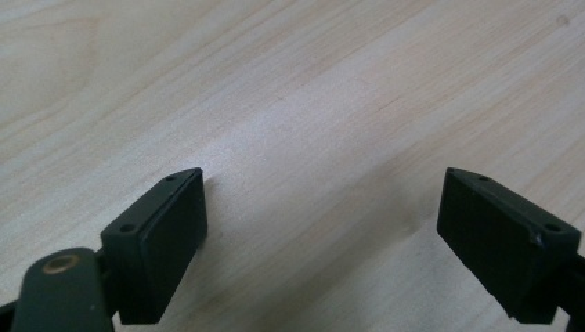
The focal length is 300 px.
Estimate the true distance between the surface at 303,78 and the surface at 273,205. ~5.1 cm
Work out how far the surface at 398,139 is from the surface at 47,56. ~13.5 cm
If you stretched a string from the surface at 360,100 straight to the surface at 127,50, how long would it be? ~9.1 cm
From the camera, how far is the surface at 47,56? ~10.9 cm
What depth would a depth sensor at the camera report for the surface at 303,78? ~11.8 cm
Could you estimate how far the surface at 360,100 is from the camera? ~11.8 cm
